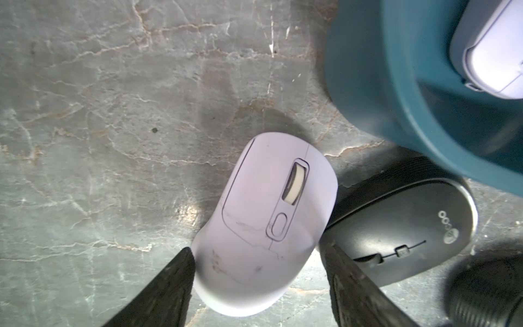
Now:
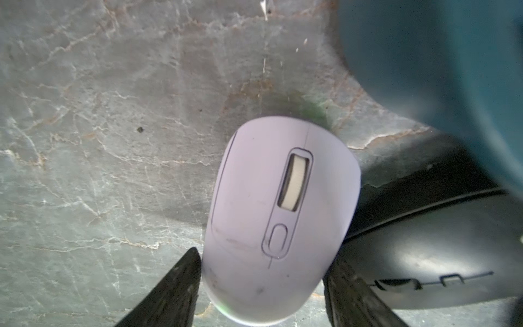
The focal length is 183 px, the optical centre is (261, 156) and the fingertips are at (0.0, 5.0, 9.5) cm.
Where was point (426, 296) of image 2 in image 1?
[387, 268]
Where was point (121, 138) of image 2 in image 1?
[133, 137]
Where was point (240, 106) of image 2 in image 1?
[247, 117]
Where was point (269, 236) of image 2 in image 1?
[272, 222]
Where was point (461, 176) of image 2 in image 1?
[402, 175]
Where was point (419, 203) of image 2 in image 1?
[377, 194]
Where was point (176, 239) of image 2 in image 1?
[172, 240]
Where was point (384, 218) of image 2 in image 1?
[354, 207]
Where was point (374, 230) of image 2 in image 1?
[347, 217]
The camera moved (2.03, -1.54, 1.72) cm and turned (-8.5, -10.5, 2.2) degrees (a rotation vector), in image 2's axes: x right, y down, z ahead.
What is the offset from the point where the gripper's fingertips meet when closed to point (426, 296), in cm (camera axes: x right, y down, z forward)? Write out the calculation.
In image 1: (387, 268)
Lens distortion: small
Without the rotation = (387, 268) rotated by (8.5, 10.5, -2.2) degrees = (435, 242)
Shift in y = 242 - 296 = -54 px
Pixels from centre = 242 - 156 = 86 px
Depth = (focal length × move down - pixels from centre × move ahead) / shift = (183 × (-1.54) - 86 × 1.72) / (-54) = (-281.82 - 147.92) / (-54) = -429.74 / (-54) = 8.0 cm
Right of the camera ≈ 7.2 cm
Down from the camera ≈ 5.7 cm
Offset = (right, down, depth) - fingertips = (7.2, 5.7, 8.0) - (0.0, 5.0, 9.5) = (7.2, 0.7, -1.5) cm
Would closing now pinch that exact spot? no
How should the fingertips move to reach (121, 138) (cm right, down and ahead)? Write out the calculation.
In image 1: (133, 137)
Lens distortion: small
Without the rotation = (133, 137) rotated by (8.5, 10.5, -2.2) degrees = (174, 116)
Shift in x = 174 - 121 = 53 px
Pixels from centre = 174 - 261 = -87 px
Depth = (focal length × move right - pixels from centre × move ahead) / shift = (183 × 2.03 - (-87) × 1.72) / 53 = (371.49 - (-149.64)) / 53 = 521.13 / 53 = 9.8 cm
Right of the camera = (x - centre x) × depth / focal length = (121 - 261) × 9.8 / 183 = -7.5 cm
Down from the camera = (y - centre y) × depth / focal length = (138 - 156) × 9.8 / 183 = -1.0 cm
Offset = (right, down, depth) - fingertips = (-7.5, -1.0, 9.8) - (0.0, 5.0, 9.5) = (-7.5, -6.0, 0.3) cm
Would closing now pinch that exact spot? no
